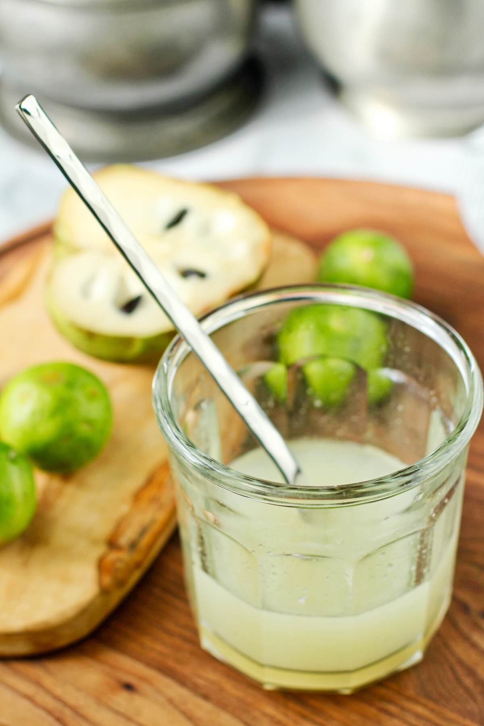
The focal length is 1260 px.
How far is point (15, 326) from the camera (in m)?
0.51
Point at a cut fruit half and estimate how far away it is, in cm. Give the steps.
Pixel: (175, 243)
Opposite edges: (49, 308), (253, 210)
Span in pixels = √((253 - 49)² + (308 - 210)²) = 226 px
Physical span ≈ 9.1 cm
Depth = focal length · physical span / span in pixels = 1260 · 9.1 / 226 = 50.7 cm
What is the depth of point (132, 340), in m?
0.47
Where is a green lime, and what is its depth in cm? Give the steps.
Pixel: (334, 334)
Opposite edges: (278, 332), (386, 337)
Span in pixels = √((386 - 278)² + (337 - 332)²) = 108 px
Physical span ≈ 3.5 cm
Depth = focal length · physical span / span in pixels = 1260 · 3.5 / 108 = 40.8 cm
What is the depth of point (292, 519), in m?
0.34
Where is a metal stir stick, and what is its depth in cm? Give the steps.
Pixel: (157, 286)
Opposite edges: (21, 101), (297, 481)
Span in pixels = √((297 - 21)² + (481 - 101)²) = 470 px
Physical span ≈ 13.0 cm
Depth = focal length · physical span / span in pixels = 1260 · 13.0 / 470 = 34.9 cm
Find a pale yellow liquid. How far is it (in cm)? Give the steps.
Pixel: (324, 589)
Opposite edges: (202, 633), (457, 520)
Span in pixels = √((457 - 202)² + (633 - 520)²) = 279 px
Physical span ≈ 8.0 cm
Depth = focal length · physical span / span in pixels = 1260 · 8.0 / 279 = 36.1 cm
